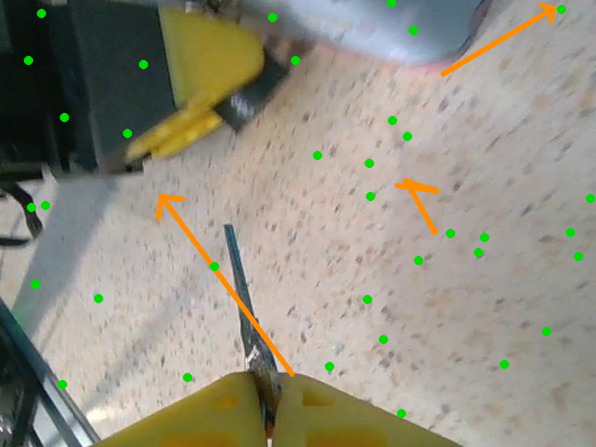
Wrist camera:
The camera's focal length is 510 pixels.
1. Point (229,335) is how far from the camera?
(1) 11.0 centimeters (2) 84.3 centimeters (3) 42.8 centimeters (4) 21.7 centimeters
4
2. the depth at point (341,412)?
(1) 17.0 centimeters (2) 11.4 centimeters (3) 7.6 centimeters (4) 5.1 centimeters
3
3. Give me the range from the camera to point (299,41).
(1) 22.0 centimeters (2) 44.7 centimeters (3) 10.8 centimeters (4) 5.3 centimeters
1
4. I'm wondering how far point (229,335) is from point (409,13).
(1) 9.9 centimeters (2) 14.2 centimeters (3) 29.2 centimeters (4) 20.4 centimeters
2
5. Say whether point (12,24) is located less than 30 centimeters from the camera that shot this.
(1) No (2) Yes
2
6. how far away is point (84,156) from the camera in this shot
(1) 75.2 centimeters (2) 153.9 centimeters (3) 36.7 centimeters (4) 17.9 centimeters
4
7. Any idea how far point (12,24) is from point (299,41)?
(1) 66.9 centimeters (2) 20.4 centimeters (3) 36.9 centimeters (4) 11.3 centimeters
4
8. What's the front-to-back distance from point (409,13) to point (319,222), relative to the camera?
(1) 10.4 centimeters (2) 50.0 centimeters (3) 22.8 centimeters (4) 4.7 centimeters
4
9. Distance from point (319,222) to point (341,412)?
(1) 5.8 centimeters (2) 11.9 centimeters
2
